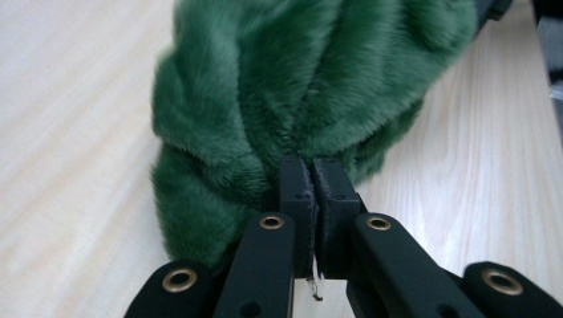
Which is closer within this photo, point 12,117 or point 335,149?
point 335,149

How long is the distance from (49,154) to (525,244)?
254 millimetres

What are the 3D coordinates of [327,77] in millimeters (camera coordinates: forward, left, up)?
(96, -15, 27)

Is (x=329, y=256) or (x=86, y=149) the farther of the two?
(x=86, y=149)

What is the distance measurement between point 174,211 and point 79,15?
0.230 m

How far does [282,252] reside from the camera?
60 millimetres

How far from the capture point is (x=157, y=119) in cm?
10.7

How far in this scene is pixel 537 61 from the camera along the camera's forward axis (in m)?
0.212

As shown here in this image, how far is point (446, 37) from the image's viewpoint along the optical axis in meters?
0.099

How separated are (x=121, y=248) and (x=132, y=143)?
0.061 meters

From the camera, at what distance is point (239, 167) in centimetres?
10.0

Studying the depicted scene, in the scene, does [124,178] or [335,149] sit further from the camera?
[124,178]

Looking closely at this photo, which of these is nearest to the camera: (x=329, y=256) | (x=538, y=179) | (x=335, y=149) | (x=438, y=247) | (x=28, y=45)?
(x=329, y=256)

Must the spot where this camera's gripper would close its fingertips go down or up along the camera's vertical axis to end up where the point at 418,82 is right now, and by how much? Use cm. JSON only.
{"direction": "up", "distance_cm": 3.3}

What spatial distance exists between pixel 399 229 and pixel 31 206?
17.3cm

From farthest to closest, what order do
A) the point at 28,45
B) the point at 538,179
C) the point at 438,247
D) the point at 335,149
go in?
the point at 28,45
the point at 538,179
the point at 438,247
the point at 335,149

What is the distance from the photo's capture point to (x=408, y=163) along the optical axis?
162mm

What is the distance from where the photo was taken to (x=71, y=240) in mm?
136

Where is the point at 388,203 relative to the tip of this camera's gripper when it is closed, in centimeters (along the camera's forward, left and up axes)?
(3.5, -4.6, -1.5)

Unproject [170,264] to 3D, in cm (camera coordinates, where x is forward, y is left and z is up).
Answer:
(6.0, 2.3, -2.2)

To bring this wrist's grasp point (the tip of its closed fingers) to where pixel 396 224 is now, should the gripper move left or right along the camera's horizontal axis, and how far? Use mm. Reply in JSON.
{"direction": "right", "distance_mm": 18}

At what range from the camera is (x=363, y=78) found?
0.308 ft

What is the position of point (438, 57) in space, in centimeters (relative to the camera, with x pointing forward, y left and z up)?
(9.3, -5.1, 3.3)

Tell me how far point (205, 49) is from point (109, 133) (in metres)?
0.106

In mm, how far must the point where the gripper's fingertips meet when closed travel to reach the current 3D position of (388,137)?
40

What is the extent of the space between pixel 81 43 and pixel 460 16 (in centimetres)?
24.7

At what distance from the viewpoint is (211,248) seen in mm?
97
